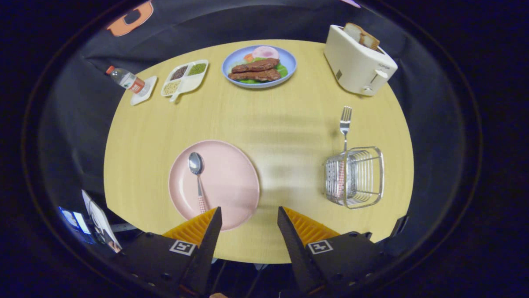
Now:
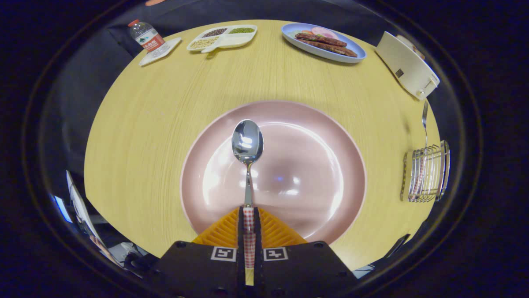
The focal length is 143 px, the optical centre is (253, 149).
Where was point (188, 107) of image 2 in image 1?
[169, 142]
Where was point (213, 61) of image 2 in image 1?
[179, 105]
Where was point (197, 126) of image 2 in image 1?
[175, 154]
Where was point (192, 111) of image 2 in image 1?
[172, 146]
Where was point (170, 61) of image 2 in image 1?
[153, 103]
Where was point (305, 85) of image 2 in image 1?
[232, 120]
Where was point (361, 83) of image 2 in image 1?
[286, 102]
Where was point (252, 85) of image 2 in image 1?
[201, 125]
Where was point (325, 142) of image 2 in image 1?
[238, 159]
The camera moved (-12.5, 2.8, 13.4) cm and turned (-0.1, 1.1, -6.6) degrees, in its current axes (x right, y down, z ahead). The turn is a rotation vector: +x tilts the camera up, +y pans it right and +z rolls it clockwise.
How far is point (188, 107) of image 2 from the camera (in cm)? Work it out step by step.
In image 1: (169, 142)
Lens distortion: too large to triangulate
Depth by eye ≈ 19.3 cm
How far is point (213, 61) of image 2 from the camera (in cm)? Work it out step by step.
In image 1: (179, 105)
Lens distortion: too large to triangulate
Depth by eye ≈ 21.8 cm
